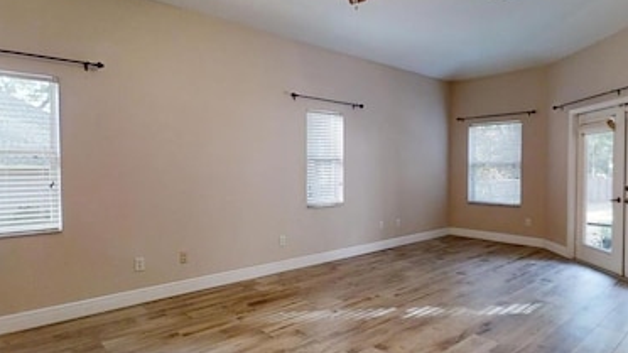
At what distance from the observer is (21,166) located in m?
3.37

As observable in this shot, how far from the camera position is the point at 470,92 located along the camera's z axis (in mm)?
6993

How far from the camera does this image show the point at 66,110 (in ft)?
11.7

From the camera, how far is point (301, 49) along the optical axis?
204 inches

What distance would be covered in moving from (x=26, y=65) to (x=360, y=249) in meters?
4.28

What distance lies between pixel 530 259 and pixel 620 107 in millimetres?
2149

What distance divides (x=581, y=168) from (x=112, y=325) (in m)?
5.63

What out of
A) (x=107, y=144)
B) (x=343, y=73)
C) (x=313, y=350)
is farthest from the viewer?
(x=343, y=73)

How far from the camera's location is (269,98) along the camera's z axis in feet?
16.0

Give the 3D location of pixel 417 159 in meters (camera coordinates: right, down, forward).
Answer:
(1.70, -0.27, 6.74)

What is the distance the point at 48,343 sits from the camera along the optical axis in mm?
3112

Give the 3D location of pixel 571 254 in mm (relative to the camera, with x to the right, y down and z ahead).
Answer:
(3470, 1045, 5480)

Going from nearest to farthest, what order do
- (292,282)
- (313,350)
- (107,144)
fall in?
(313,350)
(107,144)
(292,282)

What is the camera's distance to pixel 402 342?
302cm

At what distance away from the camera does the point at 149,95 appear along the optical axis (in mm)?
3999

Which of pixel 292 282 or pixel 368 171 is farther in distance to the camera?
pixel 368 171

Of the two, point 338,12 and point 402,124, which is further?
point 402,124

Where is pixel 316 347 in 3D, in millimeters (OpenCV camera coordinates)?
(27, 1202, 2970)

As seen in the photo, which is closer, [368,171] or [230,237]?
[230,237]

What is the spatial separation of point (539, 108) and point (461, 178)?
1682 millimetres

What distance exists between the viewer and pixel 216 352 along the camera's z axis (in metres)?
2.92

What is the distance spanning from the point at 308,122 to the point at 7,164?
306 cm

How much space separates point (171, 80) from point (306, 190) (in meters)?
2.04
